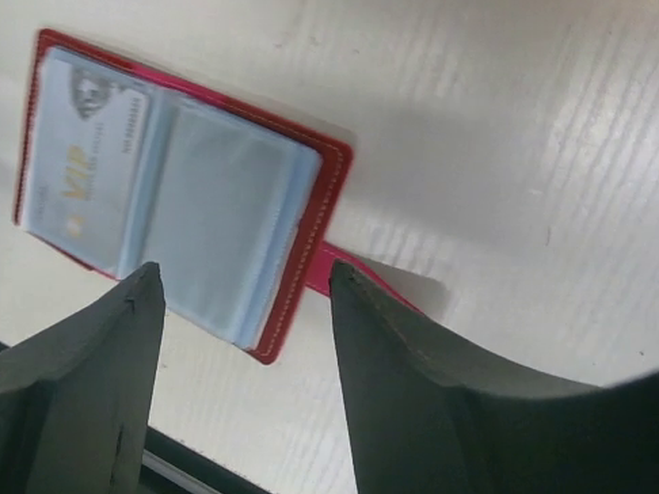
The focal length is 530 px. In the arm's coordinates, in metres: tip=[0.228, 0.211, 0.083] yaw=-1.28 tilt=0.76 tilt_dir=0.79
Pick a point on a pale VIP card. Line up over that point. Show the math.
Pale VIP card: at (92, 109)
Spot straight below the gripper: (318, 220)
Offset right in the picture ≈ -0.103 m
Offset up in the picture ≈ 0.042 m
Picture right, in the arm's axes = (cos(yaw), sin(yaw)) = (cos(-1.28), sin(-1.28)) = (0.287, -0.958)
Picture up, in the arm's axes = (-sin(yaw), cos(yaw)) = (0.958, 0.287)
Move = offset right × picture right + offset up × picture up = -0.103 × (0.287, -0.958) + 0.042 × (0.958, 0.287) = (0.011, 0.111) m
Target = tip + move = (0.228, 0.211) + (0.011, 0.111) = (0.239, 0.322) m
Length of the move = √(0.011² + 0.111²) = 0.112 m
Lined up before the move (within 0.02 m)? 0.112 ≥ 0.02, so no
